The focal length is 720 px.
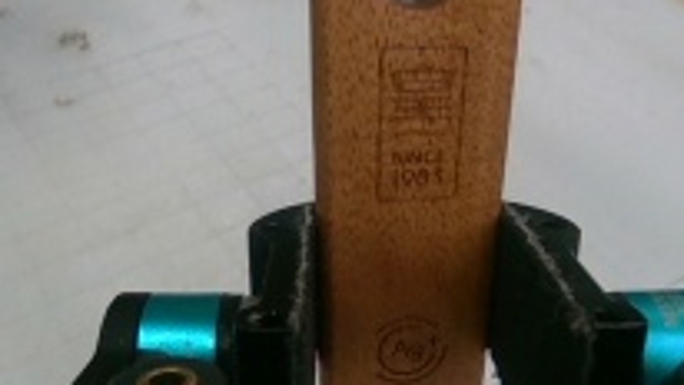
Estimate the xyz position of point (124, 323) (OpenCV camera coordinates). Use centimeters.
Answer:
(-2.5, 1.5, 8.0)

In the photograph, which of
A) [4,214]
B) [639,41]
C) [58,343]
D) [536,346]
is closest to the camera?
[536,346]

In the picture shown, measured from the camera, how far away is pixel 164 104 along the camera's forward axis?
36.2 centimetres

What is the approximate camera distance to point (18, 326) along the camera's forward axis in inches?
10.38

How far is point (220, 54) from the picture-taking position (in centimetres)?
39.6

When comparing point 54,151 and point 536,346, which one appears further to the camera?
point 54,151

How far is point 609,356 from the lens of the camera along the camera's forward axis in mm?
70

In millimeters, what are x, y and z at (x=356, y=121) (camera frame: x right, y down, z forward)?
(2, -8, 87)

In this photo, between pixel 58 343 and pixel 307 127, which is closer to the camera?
pixel 58 343

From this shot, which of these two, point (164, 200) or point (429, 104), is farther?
point (164, 200)

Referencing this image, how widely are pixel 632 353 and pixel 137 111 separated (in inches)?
12.61

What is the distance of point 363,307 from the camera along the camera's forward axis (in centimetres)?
9.2

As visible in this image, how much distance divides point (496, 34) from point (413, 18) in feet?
0.03

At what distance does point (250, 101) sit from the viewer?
0.37 metres

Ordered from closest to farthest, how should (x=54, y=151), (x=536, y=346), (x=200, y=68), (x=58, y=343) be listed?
1. (x=536, y=346)
2. (x=58, y=343)
3. (x=54, y=151)
4. (x=200, y=68)

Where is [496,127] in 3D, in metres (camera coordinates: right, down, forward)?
(0.019, -0.008, 0.089)

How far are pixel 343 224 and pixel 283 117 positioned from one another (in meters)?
0.27

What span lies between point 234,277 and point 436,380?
199 mm

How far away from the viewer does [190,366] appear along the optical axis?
2.70 inches

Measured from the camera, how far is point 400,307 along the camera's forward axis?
92 mm

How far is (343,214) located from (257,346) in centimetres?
2.4

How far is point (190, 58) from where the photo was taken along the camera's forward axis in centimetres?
39.2
